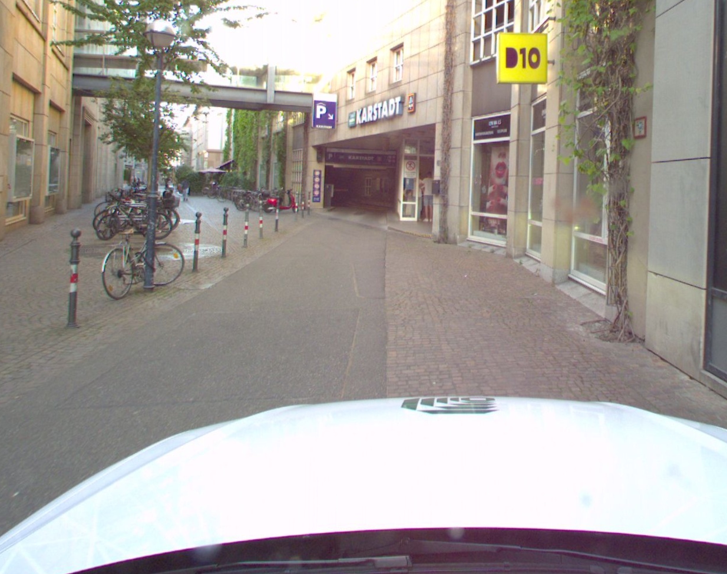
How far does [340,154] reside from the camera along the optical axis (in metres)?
28.7

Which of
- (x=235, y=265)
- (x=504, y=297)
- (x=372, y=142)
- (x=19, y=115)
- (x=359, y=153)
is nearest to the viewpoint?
(x=504, y=297)

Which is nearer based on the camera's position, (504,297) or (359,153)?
(504,297)

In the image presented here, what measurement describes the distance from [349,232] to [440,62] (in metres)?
5.93

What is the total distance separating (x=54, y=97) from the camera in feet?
66.6

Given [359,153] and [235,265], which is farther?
[359,153]

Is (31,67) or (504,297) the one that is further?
(31,67)

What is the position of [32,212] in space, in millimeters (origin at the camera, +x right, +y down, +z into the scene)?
(-9555, -2307, 18199)

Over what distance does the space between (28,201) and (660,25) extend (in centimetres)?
1833

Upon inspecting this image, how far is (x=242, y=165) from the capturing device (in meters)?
48.2

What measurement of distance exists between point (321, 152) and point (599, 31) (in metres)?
23.6

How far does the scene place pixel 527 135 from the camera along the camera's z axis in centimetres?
1135

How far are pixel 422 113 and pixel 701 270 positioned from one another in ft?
42.6

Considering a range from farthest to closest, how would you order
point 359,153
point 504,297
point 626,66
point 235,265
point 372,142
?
point 359,153 → point 372,142 → point 235,265 → point 504,297 → point 626,66

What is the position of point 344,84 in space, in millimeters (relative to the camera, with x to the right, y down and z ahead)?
(-757, -8360, 23270)

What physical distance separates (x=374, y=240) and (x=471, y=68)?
524 centimetres

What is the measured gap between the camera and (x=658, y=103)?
4.75 m

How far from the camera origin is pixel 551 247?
881 centimetres

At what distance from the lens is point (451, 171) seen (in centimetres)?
1467

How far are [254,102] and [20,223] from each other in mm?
10663

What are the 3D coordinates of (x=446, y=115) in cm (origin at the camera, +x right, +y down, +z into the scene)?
(223, -447, 1454)

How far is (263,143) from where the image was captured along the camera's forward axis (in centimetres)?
4298

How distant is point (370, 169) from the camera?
2899 centimetres
